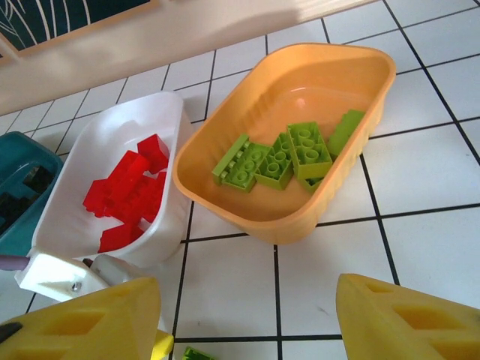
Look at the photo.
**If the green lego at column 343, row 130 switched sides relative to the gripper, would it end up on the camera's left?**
yes

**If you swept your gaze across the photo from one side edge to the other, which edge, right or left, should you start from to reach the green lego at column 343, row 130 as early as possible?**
right

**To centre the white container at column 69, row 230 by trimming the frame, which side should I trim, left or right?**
right

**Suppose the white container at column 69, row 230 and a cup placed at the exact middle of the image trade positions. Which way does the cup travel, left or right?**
left

